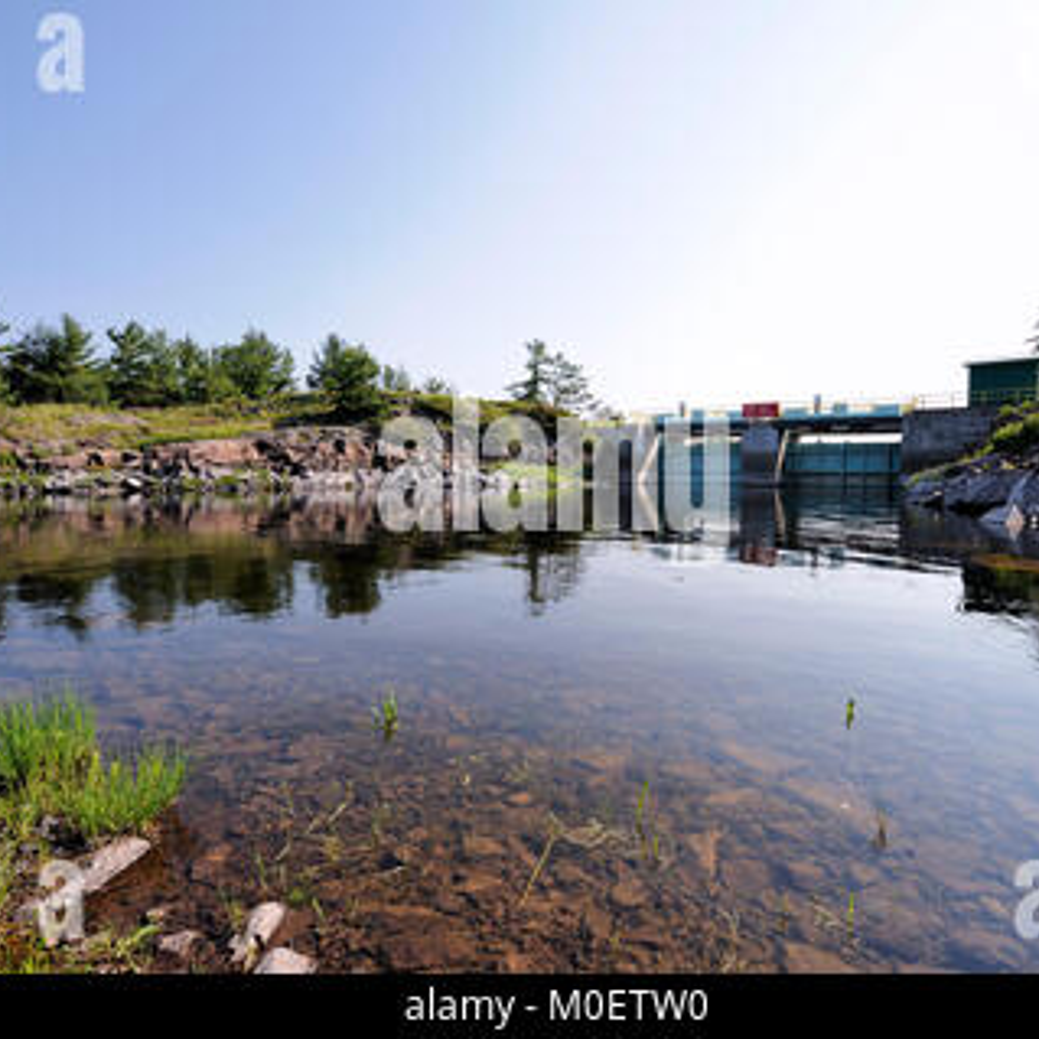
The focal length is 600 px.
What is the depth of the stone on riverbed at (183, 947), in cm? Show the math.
Endpoints: (156, 943), (202, 942)
True size ≈ 25.1 cm
Size in the image = √((202 − 156)² + (943 − 942)²) = 46 px
Depth = focal length × true size / size in the image = 600 × 25.1 / 46 = 327.4 cm
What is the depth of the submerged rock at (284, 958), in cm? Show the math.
Endpoints: (254, 967), (315, 967)
True size ≈ 31.4 cm
Size in the image = 315 − 254 = 61 px
Depth = focal length × true size / size in the image = 600 × 31.4 / 61 = 308.9 cm
